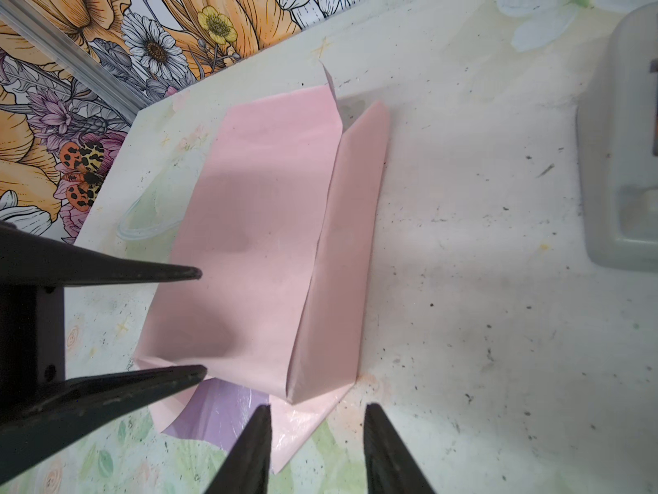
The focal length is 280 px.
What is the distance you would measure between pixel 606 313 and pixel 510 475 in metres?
0.092

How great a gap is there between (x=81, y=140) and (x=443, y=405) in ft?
2.717

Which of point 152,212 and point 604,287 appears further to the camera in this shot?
point 152,212

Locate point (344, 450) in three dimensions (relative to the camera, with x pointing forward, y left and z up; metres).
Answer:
(0.175, -0.010, -0.125)

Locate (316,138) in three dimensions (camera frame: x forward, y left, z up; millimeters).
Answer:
(188, 9, 67)

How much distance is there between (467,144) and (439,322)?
0.131 m

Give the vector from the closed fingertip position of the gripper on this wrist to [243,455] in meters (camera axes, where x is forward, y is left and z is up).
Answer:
(-0.024, 0.017, 0.006)

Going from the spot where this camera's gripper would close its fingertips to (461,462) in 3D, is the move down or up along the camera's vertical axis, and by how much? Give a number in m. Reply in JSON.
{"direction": "down", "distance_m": 0.054}

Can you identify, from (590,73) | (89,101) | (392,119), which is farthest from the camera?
(89,101)

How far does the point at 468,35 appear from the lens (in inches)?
10.38

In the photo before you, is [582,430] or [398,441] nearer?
[398,441]

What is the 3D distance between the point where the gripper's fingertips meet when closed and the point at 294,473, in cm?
13.1

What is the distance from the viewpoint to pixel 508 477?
13.8 centimetres

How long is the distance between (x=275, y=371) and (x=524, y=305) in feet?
0.478

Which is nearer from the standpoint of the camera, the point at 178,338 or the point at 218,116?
the point at 178,338

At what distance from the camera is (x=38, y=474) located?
316 mm

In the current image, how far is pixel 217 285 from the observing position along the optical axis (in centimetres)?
17.2

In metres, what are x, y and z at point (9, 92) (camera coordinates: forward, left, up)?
(0.517, 0.611, 0.278)

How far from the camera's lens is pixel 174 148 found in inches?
18.78

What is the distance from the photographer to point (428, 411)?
0.538 ft

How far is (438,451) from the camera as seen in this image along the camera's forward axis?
0.506ft

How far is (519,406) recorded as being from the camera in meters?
0.147

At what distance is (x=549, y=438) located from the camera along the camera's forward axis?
13.8cm

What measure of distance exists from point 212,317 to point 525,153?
9.07 inches

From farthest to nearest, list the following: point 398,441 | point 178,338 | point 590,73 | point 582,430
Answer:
point 590,73
point 178,338
point 582,430
point 398,441

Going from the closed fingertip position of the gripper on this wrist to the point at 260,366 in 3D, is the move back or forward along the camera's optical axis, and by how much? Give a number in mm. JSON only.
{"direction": "forward", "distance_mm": 42}

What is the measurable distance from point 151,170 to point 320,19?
0.364m
